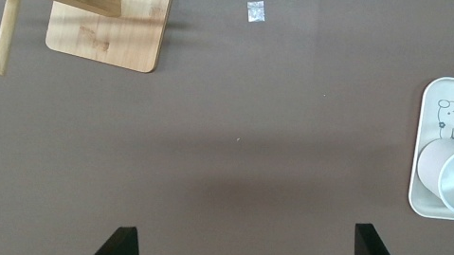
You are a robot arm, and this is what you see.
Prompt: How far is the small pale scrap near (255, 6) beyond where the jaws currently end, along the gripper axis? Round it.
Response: 40 cm in the pointing direction.

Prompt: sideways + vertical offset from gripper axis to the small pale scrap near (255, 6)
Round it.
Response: Move 2 cm left and 16 cm up.

